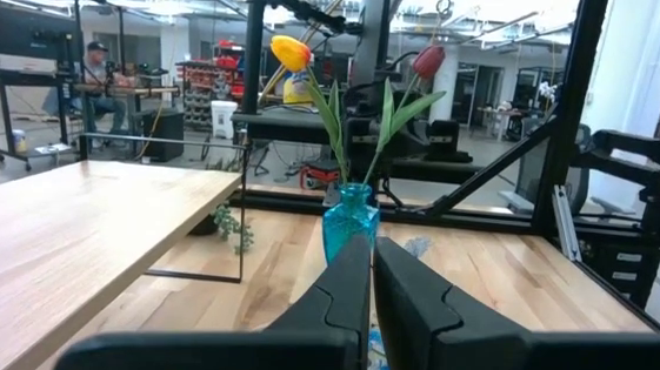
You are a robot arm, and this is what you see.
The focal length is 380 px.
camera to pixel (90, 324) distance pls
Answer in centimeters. approx. 39.8 cm
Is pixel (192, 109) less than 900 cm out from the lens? yes
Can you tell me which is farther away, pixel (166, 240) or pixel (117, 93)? pixel (117, 93)
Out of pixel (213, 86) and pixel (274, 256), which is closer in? pixel (274, 256)
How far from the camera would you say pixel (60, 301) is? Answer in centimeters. approx. 20.4 cm
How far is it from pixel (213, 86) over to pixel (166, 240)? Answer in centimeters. approx. 378.0 cm
